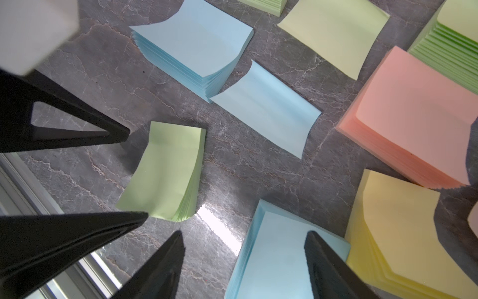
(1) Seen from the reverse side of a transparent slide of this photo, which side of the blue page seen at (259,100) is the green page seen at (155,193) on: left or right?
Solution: right
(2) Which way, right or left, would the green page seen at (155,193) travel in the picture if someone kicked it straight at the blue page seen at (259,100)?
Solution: right
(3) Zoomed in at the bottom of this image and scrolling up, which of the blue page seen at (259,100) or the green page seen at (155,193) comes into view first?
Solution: the green page
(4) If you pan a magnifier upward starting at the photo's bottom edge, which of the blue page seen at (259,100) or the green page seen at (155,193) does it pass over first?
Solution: the green page
